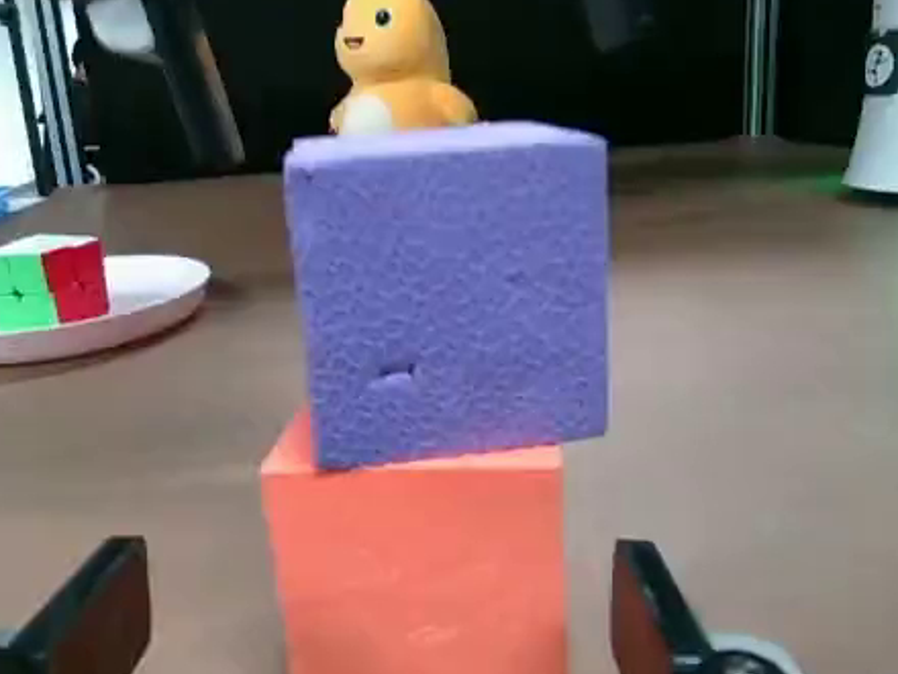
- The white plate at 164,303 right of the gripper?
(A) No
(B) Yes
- A
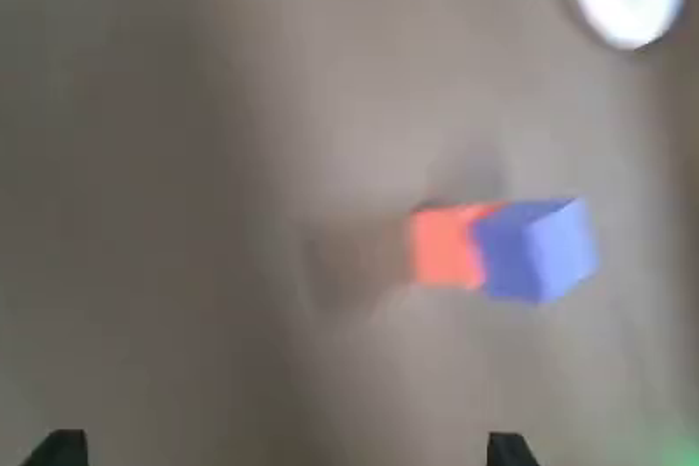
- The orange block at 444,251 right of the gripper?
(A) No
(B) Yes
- B
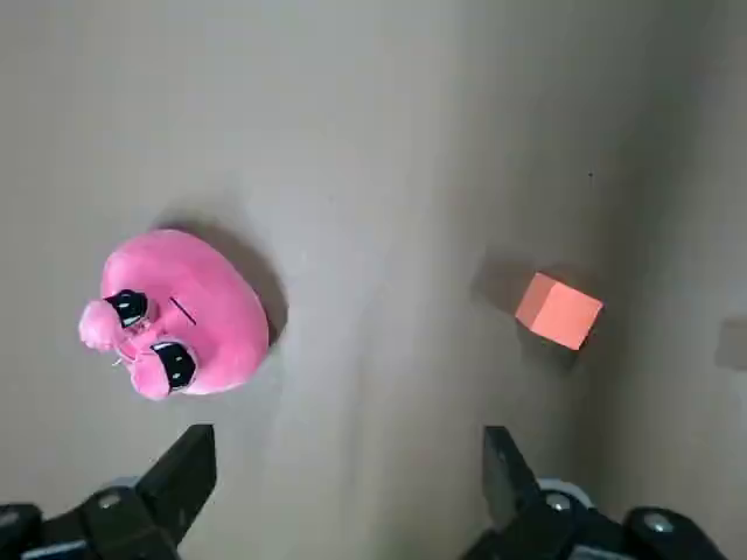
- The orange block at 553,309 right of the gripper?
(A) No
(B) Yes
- B
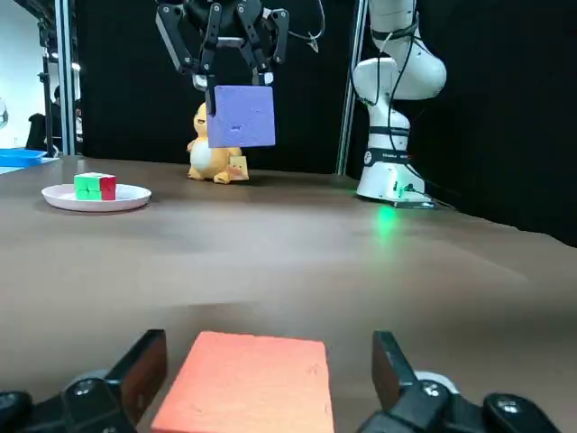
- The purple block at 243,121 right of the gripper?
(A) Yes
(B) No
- B
